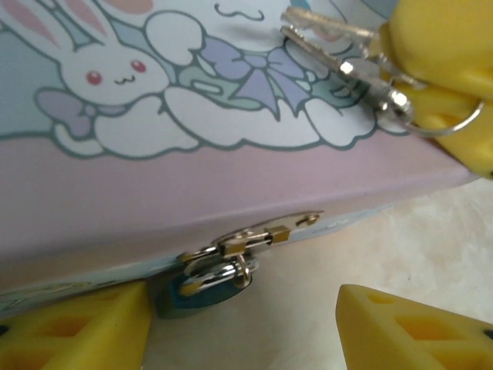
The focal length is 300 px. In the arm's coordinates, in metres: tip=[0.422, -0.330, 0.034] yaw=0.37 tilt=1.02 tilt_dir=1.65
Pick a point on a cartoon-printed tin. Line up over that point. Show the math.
Cartoon-printed tin: pixel (231, 181)
Where the gripper would land: (223, 305)
Offset right in the image ≈ -0.025 m (measured parallel to the ground, though from here the point appears right of the landing spot)
Offset up in the image ≈ 0.010 m
Image right, in the arm's axes = (cos(yaw), sin(yaw)) = (cos(0.37), sin(0.37)) = (0.932, 0.362)
Image up, in the arm's axes = (-sin(yaw), cos(yaw)) = (-0.362, 0.932)
Move = offset right × image right + offset up × image up = -0.025 × (0.932, 0.362) + 0.010 × (-0.362, 0.932) = (-0.027, 0.000) m
Target = tip + move = (0.422, -0.330) + (-0.027, 0.000) = (0.395, -0.330) m
Length of the move = √((-0.027)² + 0.000²) = 0.027 m
Lined up already (within 0.02 m)? 0.027 ≥ 0.02, so no
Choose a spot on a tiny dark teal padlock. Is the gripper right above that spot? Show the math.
Tiny dark teal padlock: pixel (202, 294)
Where the gripper would land: (223, 305)
Offset right in the image ≈ -0.015 m
Offset up in the image ≈ -0.001 m
Image right, in the arm's axes = (cos(yaw), sin(yaw)) = (cos(0.37), sin(0.37)) = (0.932, 0.362)
Image up, in the arm's axes = (-sin(yaw), cos(yaw)) = (-0.362, 0.932)
Move = offset right × image right + offset up × image up = -0.015 × (0.932, 0.362) + (-0.001) × (-0.362, 0.932) = (-0.014, -0.006) m
Target = tip + move = (0.422, -0.330) + (-0.014, -0.006) = (0.408, -0.336) m
Length of the move = √((-0.014)² + (-0.006)²) = 0.015 m
Lined up (within 0.02 m)? 0.015 < 0.02, so yes
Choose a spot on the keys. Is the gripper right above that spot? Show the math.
Keys: pixel (324, 56)
Where the gripper would land: (223, 305)
Offset right in the image ≈ -0.009 m (measured parallel to the ground, though from here the point appears right of the landing spot)
Offset up in the image ≈ 0.039 m
Image right, in the arm's axes = (cos(yaw), sin(yaw)) = (cos(0.37), sin(0.37)) = (0.932, 0.362)
Image up, in the arm's axes = (-sin(yaw), cos(yaw)) = (-0.362, 0.932)
Move = offset right × image right + offset up × image up = -0.009 × (0.932, 0.362) + 0.039 × (-0.362, 0.932) = (-0.023, 0.033) m
Target = tip + move = (0.422, -0.330) + (-0.023, 0.033) = (0.399, -0.297) m
Length of the move = √((-0.023)² + 0.033²) = 0.040 m
Lined up (within 0.02 m)? 0.040 ≥ 0.02, so no
